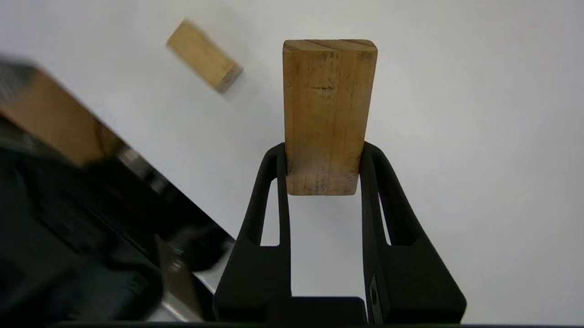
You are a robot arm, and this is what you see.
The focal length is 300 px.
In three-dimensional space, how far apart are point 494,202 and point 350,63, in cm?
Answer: 29 cm
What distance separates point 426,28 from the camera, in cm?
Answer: 30 cm
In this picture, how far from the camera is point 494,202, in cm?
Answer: 31 cm
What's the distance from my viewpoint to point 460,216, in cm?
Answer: 31 cm
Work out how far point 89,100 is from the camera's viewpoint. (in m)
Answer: 0.34 m
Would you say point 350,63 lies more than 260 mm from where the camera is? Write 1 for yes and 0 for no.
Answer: 0
